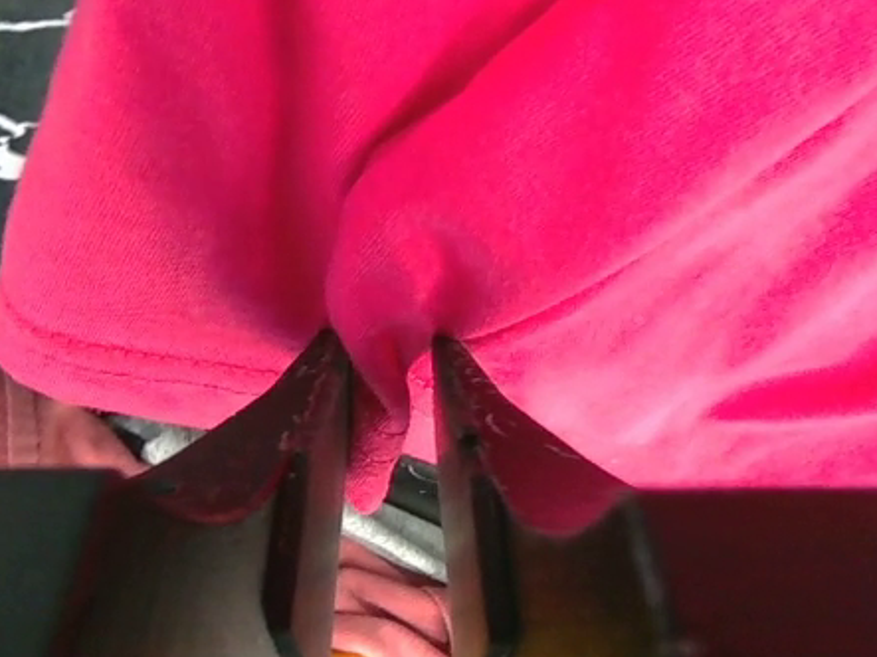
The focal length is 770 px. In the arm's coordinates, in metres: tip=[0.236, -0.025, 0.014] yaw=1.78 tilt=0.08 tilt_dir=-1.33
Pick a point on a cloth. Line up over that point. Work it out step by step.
Cloth: at (620, 78)
Going straight down, the gripper lands at: (394, 348)
Error right in the picture ≈ 0.026 m
Error up in the picture ≈ 0.072 m
Picture right, in the arm's axes = (cos(yaw), sin(yaw)) = (cos(1.78), sin(1.78)) = (-0.208, 0.978)
Picture up, in the arm's axes = (-sin(yaw), cos(yaw)) = (-0.978, -0.208)
Move = error right × picture right + error up × picture up = 0.026 × (-0.208, 0.978) + 0.072 × (-0.978, -0.208) = (-0.076, 0.010) m
New position = tip + move = (0.236, -0.025) + (-0.076, 0.010) = (0.160, -0.015) m
Distance to move = √((-0.076)² + 0.010²) = 0.077 m
Lined up to begin with (within 0.02 m)? 0.077 ≥ 0.02, so no
